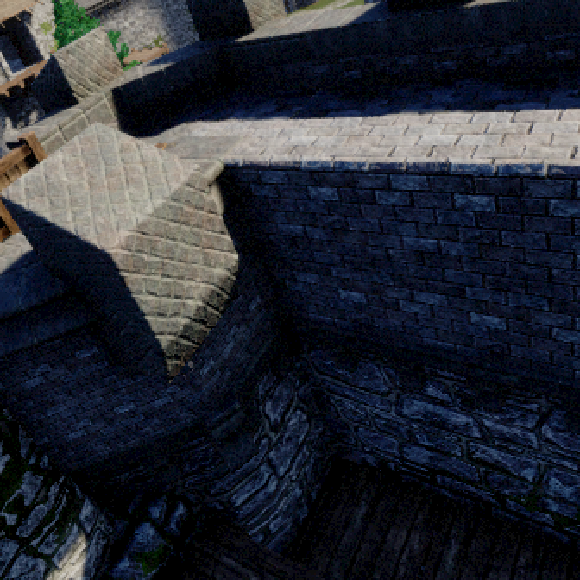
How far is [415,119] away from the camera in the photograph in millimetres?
5699

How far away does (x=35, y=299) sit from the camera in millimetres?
5155

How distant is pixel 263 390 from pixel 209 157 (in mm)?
3883

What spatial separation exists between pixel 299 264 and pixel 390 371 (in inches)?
98.5

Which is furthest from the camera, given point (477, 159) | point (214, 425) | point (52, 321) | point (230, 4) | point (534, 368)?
point (230, 4)

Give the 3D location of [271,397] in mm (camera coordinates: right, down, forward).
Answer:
(-338, 1632, 8890)

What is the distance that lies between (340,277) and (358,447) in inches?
194

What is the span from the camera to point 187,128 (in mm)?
10035

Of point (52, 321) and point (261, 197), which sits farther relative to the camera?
point (261, 197)

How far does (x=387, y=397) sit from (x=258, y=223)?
3781mm

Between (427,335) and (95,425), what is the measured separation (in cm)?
399

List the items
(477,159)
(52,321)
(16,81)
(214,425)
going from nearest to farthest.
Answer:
(477,159) < (52,321) < (214,425) < (16,81)

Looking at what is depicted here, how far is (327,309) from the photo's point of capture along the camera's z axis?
7.23 meters

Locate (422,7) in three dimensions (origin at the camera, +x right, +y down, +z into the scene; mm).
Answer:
(1953, -4270, 8169)

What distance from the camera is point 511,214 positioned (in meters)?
4.98

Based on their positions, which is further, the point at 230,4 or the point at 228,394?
the point at 230,4

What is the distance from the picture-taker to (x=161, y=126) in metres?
10.5

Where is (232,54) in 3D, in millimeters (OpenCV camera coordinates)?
(-1116, -4493, 9989)

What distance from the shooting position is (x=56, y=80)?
9.48m

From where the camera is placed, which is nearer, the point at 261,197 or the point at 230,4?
the point at 261,197

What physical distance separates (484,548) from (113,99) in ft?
32.6

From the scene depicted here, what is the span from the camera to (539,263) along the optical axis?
521cm

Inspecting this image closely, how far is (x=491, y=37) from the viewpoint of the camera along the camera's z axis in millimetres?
7803
